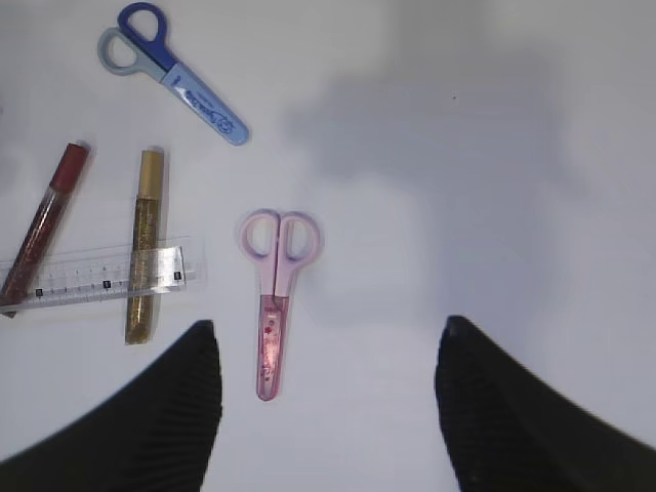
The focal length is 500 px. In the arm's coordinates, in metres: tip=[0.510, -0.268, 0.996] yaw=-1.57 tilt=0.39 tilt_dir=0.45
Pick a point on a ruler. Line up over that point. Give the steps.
Ruler: at (94, 276)
Going straight down, the gripper lands at: (374, 242)
Error right in the image ~ -0.189 m
Error up in the image ~ -0.026 m
Image right, in the arm's axes = (cos(yaw), sin(yaw)) = (cos(-1.57), sin(-1.57)) = (0.001, -1.000)
Image up, in the arm's axes = (-sin(yaw), cos(yaw)) = (1.000, 0.001)
Move = error right * image right + error up * image up = -0.189 * (0.001, -1.000) + (-0.026) * (1.000, 0.001) = (-0.026, 0.189) m
New position = tip + move = (0.510, -0.268) + (-0.026, 0.189) = (0.484, -0.079) m
Distance to move = sqrt((-0.026)**2 + 0.189**2) = 0.191 m
Lined up before moving (within 0.02 m)? 0.191 >= 0.02, so no
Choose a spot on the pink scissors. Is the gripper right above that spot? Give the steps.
Pink scissors: at (277, 265)
Going straight down, the gripper lands at: (374, 242)
Error right in the image ~ -0.063 m
Error up in the image ~ -0.017 m
Image right, in the arm's axes = (cos(yaw), sin(yaw)) = (cos(-1.57), sin(-1.57)) = (0.001, -1.000)
Image up, in the arm's axes = (-sin(yaw), cos(yaw)) = (1.000, 0.001)
Move = error right * image right + error up * image up = -0.063 * (0.001, -1.000) + (-0.017) * (1.000, 0.001) = (-0.017, 0.063) m
New position = tip + move = (0.510, -0.268) + (-0.017, 0.063) = (0.493, -0.205) m
Distance to move = sqrt((-0.017)**2 + 0.063**2) = 0.065 m
Lined up (within 0.02 m)? 0.065 >= 0.02, so no
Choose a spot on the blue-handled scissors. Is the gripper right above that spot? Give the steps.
Blue-handled scissors: at (156, 60)
Going straight down, the gripper lands at: (374, 242)
Error right in the image ~ -0.148 m
Error up in the image ~ 0.119 m
Image right, in the arm's axes = (cos(yaw), sin(yaw)) = (cos(-1.57), sin(-1.57)) = (0.001, -1.000)
Image up, in the arm's axes = (-sin(yaw), cos(yaw)) = (1.000, 0.001)
Move = error right * image right + error up * image up = -0.148 * (0.001, -1.000) + 0.119 * (1.000, 0.001) = (0.119, 0.148) m
New position = tip + move = (0.510, -0.268) + (0.119, 0.148) = (0.629, -0.120) m
Distance to move = sqrt(0.119**2 + 0.148**2) = 0.190 m
Lined up (within 0.02 m)? 0.190 >= 0.02, so no
